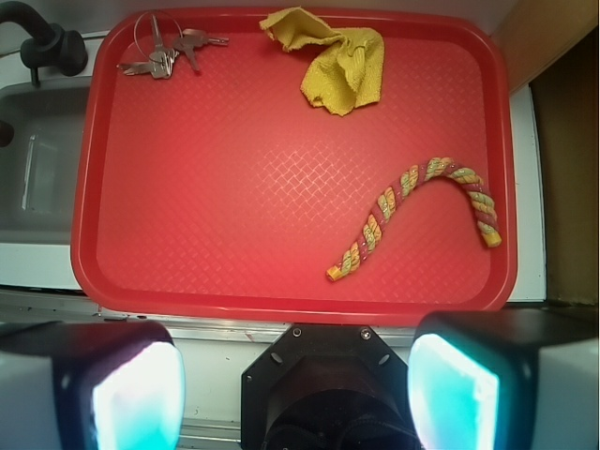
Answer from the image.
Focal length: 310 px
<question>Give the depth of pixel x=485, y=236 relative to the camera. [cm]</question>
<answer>~30.1 cm.</answer>
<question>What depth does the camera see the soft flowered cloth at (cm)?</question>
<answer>I don't see any soft flowered cloth in this image.</answer>
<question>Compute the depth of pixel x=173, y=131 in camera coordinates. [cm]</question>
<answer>~33.3 cm.</answer>
